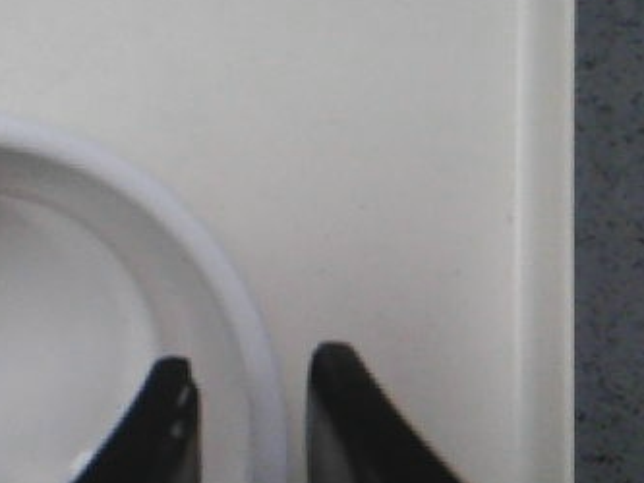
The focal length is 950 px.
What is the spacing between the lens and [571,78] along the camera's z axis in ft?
0.793

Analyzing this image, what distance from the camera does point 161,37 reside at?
222 mm

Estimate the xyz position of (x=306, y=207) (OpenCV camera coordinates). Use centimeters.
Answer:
(-0.4, -0.8, 23.2)

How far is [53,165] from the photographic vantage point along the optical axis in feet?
0.463

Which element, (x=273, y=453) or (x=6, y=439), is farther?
(x=6, y=439)

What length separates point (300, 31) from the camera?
0.233m

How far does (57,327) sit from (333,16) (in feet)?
0.331

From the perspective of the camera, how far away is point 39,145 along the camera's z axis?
0.134 m

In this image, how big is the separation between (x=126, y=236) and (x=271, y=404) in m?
0.055

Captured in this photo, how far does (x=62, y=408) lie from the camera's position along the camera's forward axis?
8.27 inches

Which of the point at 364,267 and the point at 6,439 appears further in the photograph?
the point at 364,267

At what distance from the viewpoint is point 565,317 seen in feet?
0.787

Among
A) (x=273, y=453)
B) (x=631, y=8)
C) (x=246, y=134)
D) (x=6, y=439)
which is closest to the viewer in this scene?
(x=273, y=453)

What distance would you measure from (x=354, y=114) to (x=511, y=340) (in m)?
0.069

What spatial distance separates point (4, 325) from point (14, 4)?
2.88 inches

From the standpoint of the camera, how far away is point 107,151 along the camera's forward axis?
0.713ft

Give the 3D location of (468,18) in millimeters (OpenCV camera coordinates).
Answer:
(38, -58, 246)

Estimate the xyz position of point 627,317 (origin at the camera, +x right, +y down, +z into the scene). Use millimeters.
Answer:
(80, 20, 261)

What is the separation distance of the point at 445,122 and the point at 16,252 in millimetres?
110

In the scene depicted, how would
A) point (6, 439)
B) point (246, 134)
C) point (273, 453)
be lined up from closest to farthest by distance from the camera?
point (273, 453)
point (6, 439)
point (246, 134)

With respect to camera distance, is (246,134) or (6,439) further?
(246,134)

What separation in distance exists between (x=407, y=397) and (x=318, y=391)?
0.137 metres

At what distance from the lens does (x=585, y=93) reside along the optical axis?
25.9 cm
